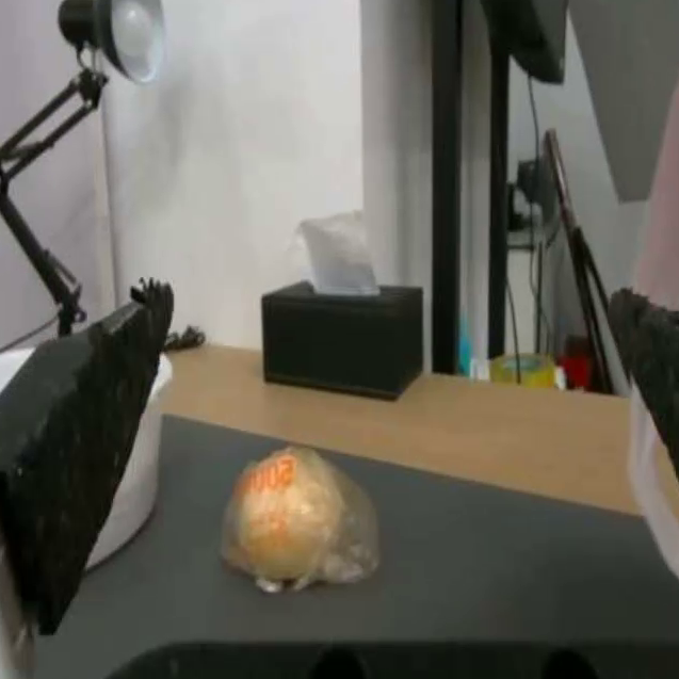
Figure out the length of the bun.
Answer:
111 mm
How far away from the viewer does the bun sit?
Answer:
355 mm
